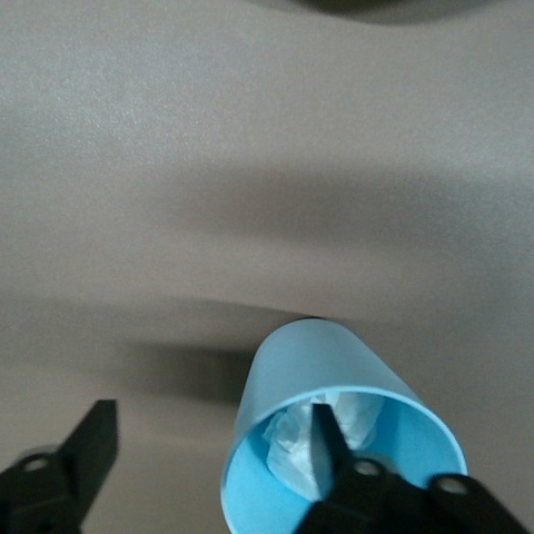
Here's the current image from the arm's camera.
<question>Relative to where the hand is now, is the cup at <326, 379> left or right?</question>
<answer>right</answer>
